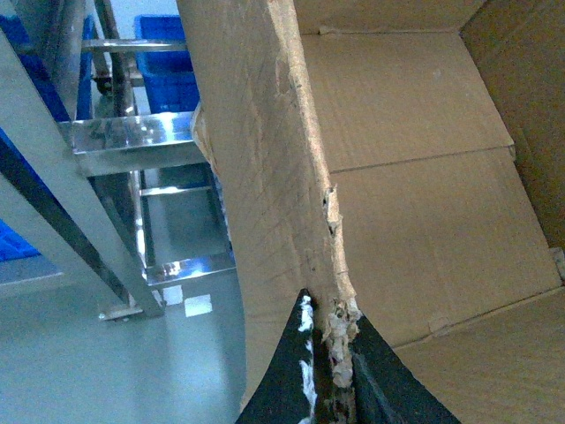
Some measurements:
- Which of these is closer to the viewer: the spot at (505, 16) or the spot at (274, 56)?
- The spot at (274, 56)
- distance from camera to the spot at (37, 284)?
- 0.555 m
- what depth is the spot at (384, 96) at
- 0.333 m
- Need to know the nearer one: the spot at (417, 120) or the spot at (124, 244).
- The spot at (417, 120)
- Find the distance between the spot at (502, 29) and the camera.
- 0.342 m
